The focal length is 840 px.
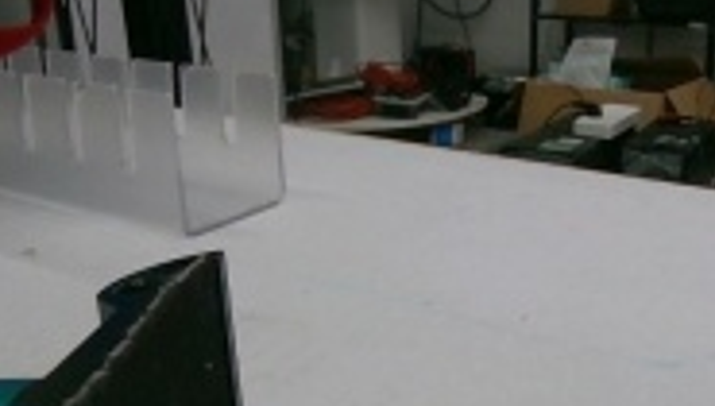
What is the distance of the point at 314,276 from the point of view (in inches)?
13.92

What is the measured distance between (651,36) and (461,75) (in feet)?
2.430

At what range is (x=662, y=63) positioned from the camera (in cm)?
277.0

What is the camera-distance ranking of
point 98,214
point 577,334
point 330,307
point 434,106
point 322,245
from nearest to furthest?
1. point 577,334
2. point 330,307
3. point 322,245
4. point 98,214
5. point 434,106

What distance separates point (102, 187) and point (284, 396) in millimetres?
210

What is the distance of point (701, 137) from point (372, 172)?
148.9 centimetres

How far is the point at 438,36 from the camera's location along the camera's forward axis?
365.1 cm

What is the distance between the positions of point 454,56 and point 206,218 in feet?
9.883

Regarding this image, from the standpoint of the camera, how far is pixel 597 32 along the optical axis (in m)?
3.213

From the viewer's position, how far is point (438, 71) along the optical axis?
3361mm

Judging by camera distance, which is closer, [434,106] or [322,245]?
[322,245]

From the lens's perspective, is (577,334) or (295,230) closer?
(577,334)

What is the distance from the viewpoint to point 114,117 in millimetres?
412

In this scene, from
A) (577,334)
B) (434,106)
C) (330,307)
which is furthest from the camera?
(434,106)

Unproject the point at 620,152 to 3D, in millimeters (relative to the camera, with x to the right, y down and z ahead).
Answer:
(560, -108, 1738)

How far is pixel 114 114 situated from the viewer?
0.411 meters

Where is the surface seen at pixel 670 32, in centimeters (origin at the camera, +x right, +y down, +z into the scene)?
(116.9, -63.8, 304.2)

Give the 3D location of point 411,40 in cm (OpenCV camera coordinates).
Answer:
(24.1, -68.2, 361.1)

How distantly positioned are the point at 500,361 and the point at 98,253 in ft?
0.657

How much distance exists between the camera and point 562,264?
1.145 ft

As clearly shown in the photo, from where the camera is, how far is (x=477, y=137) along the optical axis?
3107 mm

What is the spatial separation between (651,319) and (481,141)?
277.1 cm

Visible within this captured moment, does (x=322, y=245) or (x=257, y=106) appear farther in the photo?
(x=257, y=106)
